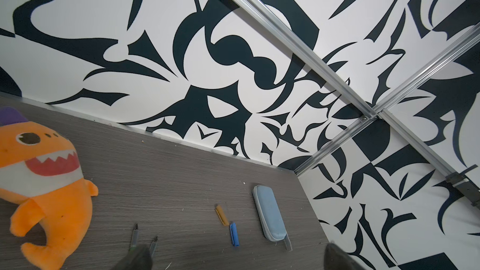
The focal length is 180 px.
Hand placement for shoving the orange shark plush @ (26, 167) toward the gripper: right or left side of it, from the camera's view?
Left.

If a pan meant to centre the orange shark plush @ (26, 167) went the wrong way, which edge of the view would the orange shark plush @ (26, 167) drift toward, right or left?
Left.

